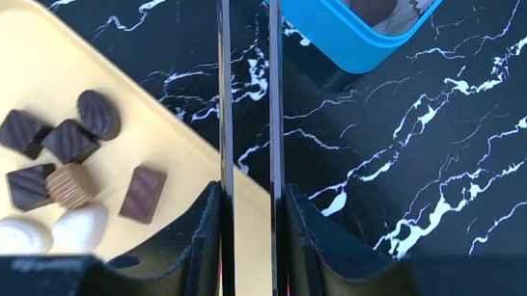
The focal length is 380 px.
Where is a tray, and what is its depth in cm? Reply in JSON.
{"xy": [13, 56], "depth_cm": 26.0}
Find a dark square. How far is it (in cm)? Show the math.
Pixel: (72, 146)
Opposite edges: (54, 128), (85, 159)
Size in the image = sqrt((85 - 54)^2 + (159 - 128)^2) = 44 px
True size: about 2.7 cm
Depth = focal length * true size / size in the image = 380 * 2.7 / 44 = 23.3 cm
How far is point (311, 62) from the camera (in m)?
0.28
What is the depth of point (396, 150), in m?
0.28
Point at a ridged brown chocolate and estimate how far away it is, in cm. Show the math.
Pixel: (100, 119)
Opposite edges: (79, 96), (117, 134)
Size in the image = sqrt((117 - 79)^2 + (134 - 96)^2) = 54 px
True size: about 3.5 cm
Depth = focal length * true size / size in the image = 380 * 3.5 / 54 = 24.6 cm
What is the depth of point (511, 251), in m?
0.28
